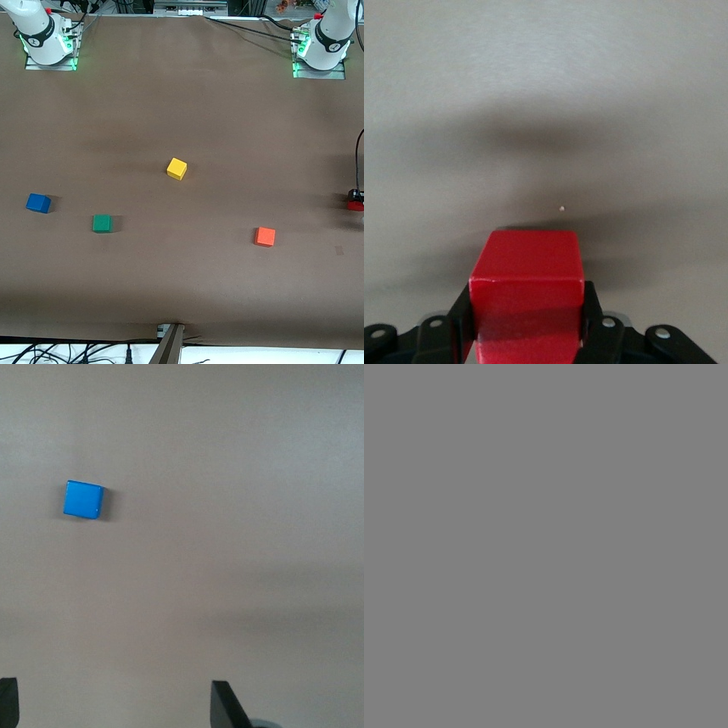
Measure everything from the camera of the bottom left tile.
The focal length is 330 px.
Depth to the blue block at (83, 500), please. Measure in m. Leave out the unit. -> 0.475
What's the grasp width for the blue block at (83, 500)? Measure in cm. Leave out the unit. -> 5.6
